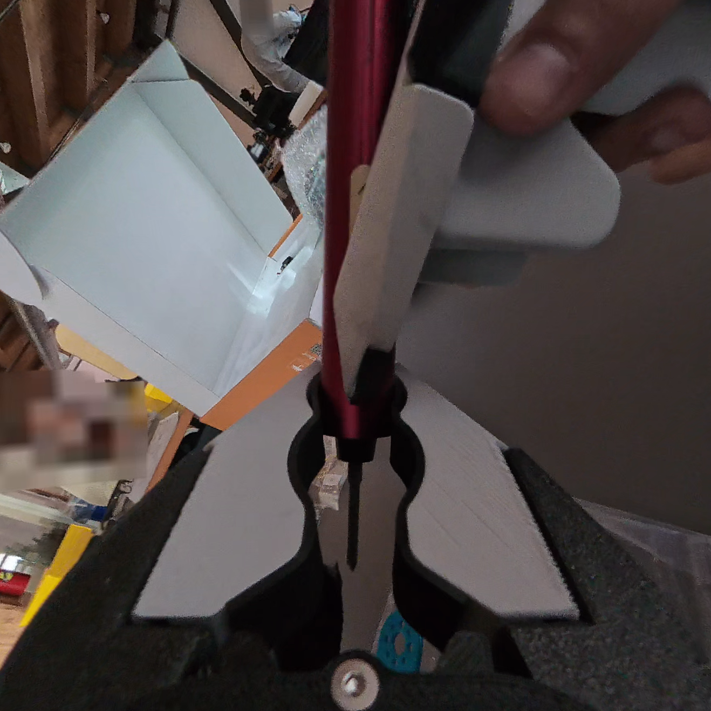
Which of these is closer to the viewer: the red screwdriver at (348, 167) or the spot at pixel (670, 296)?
the red screwdriver at (348, 167)

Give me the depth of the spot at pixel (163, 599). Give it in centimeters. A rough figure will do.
about 6 centimeters

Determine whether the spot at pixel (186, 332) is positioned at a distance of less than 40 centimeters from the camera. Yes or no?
no

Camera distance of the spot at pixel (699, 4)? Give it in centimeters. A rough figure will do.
about 11 centimeters

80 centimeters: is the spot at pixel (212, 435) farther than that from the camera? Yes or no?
yes

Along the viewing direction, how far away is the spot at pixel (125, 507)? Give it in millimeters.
about 1303 millimeters

